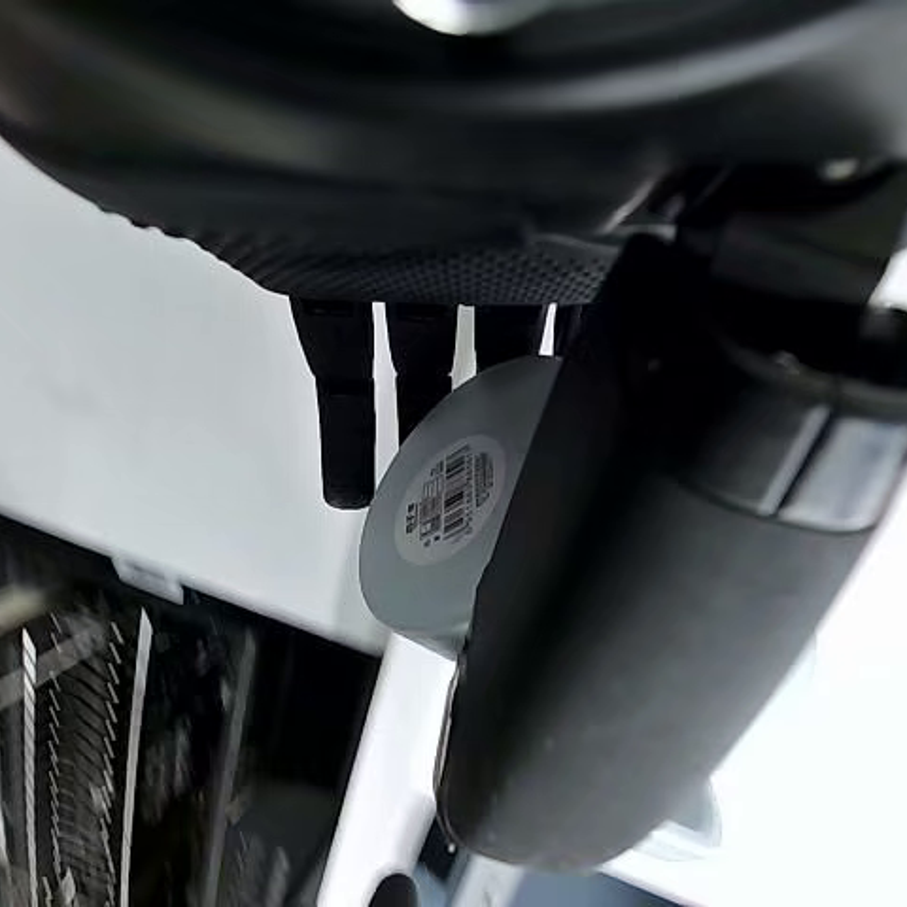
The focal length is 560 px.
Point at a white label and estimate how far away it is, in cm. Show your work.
Pixel: (450, 499)
Edge pixels: (410, 560), (491, 439)
Size in pixels = √((491 - 410)² + (560 - 439)²) = 146 px
Actual size ≈ 2.8 cm
Depth = focal length × actual size / size in pixels = 560 × 2.8 / 146 = 10.7 cm
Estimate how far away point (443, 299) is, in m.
0.10
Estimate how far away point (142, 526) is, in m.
0.41
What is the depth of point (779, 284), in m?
0.04
